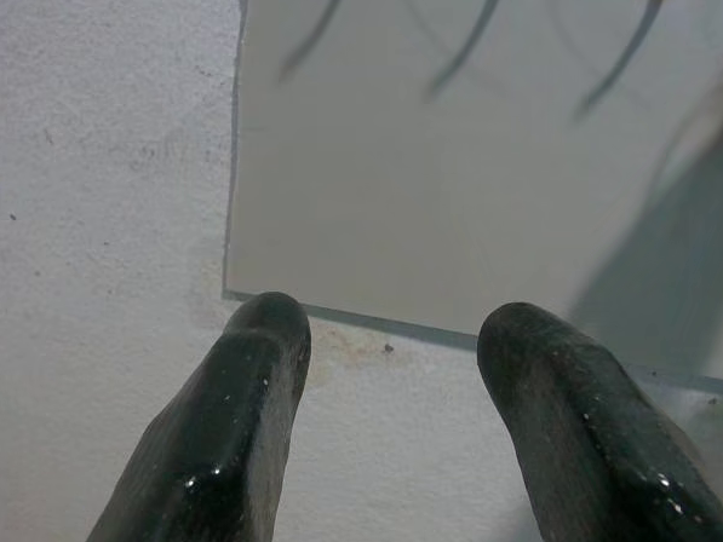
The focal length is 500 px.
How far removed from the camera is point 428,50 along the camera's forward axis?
0.206 m

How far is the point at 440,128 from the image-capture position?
216mm

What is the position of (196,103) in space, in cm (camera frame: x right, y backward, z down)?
(-7.6, -22.9, -7.8)

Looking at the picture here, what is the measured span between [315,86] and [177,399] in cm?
18.0

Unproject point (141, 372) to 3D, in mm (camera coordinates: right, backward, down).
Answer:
(-130, -289, 60)

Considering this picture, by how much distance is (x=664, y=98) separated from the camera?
200 mm

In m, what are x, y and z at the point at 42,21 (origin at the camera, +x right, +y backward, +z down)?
(-0.145, -0.226, -0.114)

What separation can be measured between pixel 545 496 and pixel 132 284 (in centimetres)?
24.8

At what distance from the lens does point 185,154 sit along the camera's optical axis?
23.8 centimetres

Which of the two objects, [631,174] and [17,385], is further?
[17,385]

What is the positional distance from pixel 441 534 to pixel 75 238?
27.4cm

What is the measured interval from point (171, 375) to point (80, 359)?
5.7 cm

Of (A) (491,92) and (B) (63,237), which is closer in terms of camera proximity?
(A) (491,92)

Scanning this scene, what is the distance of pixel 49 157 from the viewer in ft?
0.818

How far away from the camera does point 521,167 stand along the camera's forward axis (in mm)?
217

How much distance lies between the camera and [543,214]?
223 millimetres

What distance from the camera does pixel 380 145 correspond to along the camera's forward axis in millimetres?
222

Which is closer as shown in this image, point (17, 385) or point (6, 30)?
point (6, 30)

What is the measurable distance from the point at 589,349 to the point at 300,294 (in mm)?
191

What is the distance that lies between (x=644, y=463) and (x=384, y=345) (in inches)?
8.02

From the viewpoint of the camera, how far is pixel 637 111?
203mm
